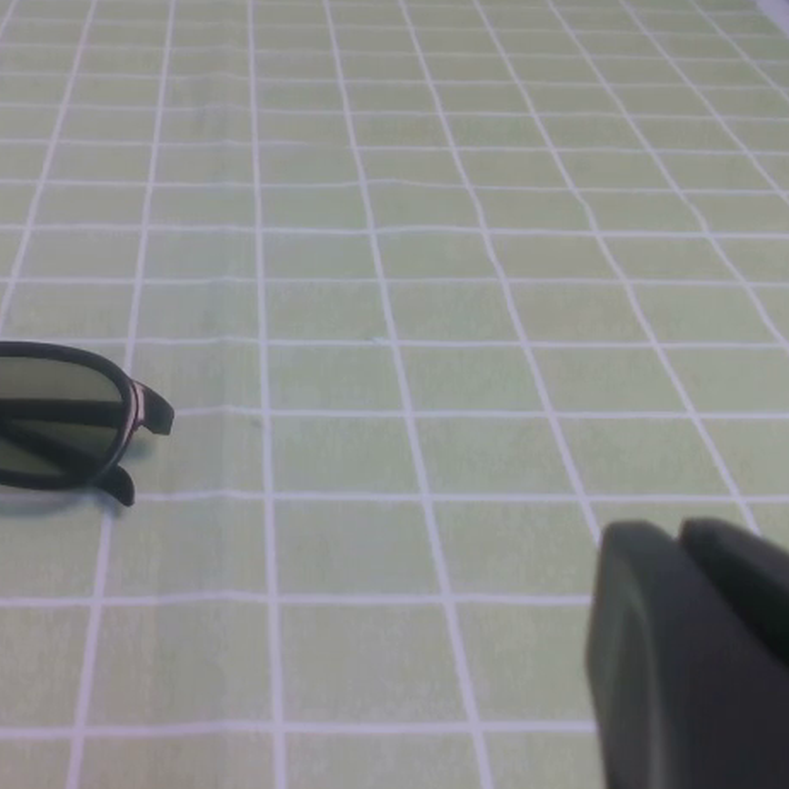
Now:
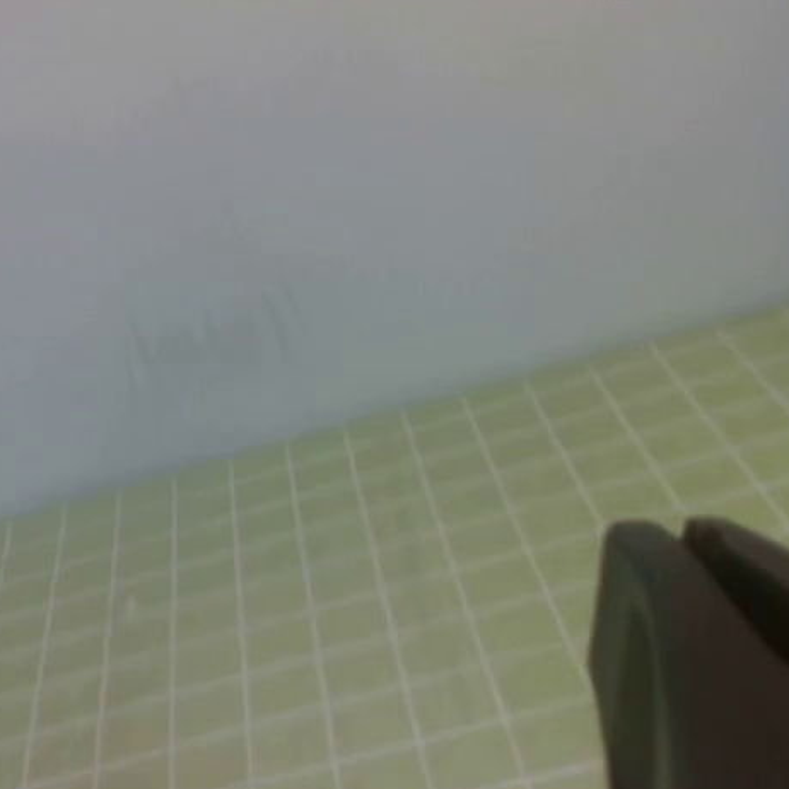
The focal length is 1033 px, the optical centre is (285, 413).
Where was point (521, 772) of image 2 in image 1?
[254, 214]
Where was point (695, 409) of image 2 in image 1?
[552, 26]
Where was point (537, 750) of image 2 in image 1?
[279, 202]
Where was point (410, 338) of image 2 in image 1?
out of view
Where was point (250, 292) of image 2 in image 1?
out of view
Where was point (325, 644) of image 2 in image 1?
[71, 91]
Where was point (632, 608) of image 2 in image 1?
on the gripper
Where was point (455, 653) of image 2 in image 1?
[219, 124]
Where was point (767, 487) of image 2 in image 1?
[603, 86]
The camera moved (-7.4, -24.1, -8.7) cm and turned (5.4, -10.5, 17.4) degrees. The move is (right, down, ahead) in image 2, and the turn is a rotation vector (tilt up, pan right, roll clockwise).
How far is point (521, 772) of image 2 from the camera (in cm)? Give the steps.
In image 1: (254, 214)
Lens distortion: small
With the camera's turn undone = (254, 214) rotated by (-5.4, 10.5, -17.4) degrees = (397, 301)
Disparity in y = 301 − 772 = -471 px
Pixels from centre = 301 − 413 = -112 px
Depth = (focal length × move down − pixels from centre × move ahead) ÷ disparity = (1033 × (-24.1) − (-112) × (-8.7)) ÷ (-471) = (-24895.3 − 974.4) ÷ (-471) = -25869.7 ÷ (-471) = 54.9 cm
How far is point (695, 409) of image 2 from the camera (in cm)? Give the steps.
In image 1: (552, 26)
Lens distortion: small
With the camera's turn undone = (552, 26) rotated by (-5.4, 10.5, -17.4) degrees = (630, 23)
Disparity in y = 23 − 409 = -386 px
Pixels from centre = 23 − 413 = -390 px
Depth = (focal length × move down − pixels from centre × move ahead) ÷ disparity = (1033 × (-24.1) − (-390) × (-8.7)) ÷ (-386) = (-24895.3 − 3393) ÷ (-386) = -28288.3 ÷ (-386) = 73.3 cm
